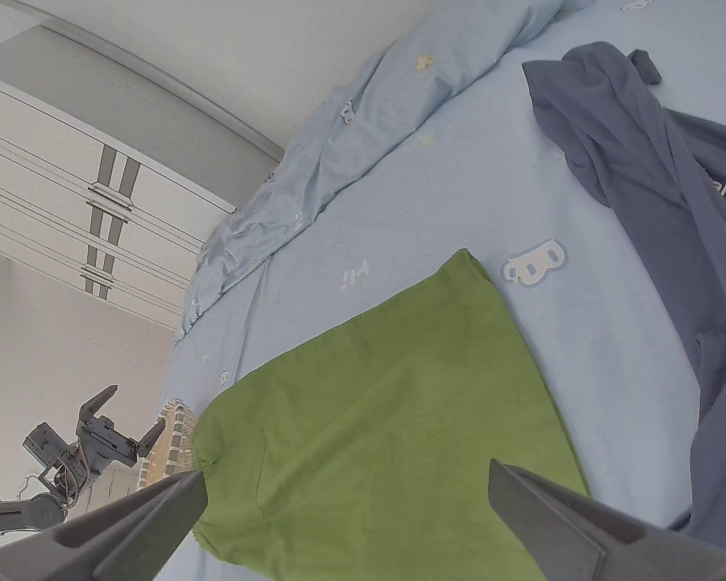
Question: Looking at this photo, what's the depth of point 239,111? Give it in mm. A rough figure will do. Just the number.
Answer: 1415

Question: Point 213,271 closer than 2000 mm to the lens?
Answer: Yep

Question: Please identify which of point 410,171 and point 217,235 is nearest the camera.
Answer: point 410,171

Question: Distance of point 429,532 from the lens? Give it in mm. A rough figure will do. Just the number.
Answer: 167

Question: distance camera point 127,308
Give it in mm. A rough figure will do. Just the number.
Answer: 2045

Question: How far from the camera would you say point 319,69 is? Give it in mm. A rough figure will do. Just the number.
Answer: 1260

